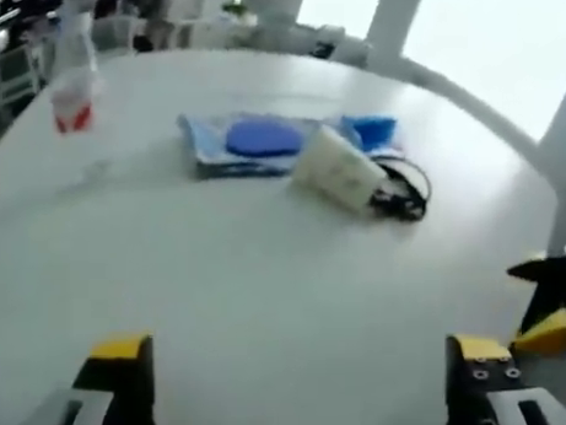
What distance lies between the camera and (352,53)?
1930 mm

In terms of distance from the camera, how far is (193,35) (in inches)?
87.85

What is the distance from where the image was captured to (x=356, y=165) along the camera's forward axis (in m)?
0.244

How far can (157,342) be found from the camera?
0.136 metres

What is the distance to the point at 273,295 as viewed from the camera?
18.1 centimetres

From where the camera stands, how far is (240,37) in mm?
2527

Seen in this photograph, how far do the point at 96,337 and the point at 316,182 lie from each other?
0.241 meters

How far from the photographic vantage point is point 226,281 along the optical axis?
18.1 centimetres

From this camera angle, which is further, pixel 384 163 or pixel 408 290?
pixel 384 163

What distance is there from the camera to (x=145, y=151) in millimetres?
278

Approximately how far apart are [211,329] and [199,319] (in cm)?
1.1

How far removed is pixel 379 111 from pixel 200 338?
0.666 m

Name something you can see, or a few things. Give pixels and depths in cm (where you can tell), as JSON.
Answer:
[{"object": "red label", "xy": [79, 120]}, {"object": "small blue pack", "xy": [373, 130], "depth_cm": 39.6}, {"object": "light blue packet", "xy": [248, 140], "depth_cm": 30.6}, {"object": "white power adapter", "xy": [332, 171], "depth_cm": 24.9}, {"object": "round white table", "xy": [201, 300], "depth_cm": 16.6}, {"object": "coiled black cable", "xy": [407, 189]}]

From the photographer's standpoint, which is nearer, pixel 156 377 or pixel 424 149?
pixel 156 377

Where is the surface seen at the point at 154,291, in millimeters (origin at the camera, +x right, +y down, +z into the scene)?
(-91, 54, 161)

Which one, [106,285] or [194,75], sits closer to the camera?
[106,285]

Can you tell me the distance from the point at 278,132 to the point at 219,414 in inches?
12.54

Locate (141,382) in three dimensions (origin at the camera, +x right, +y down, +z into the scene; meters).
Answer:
(-0.049, 0.056, 0.064)
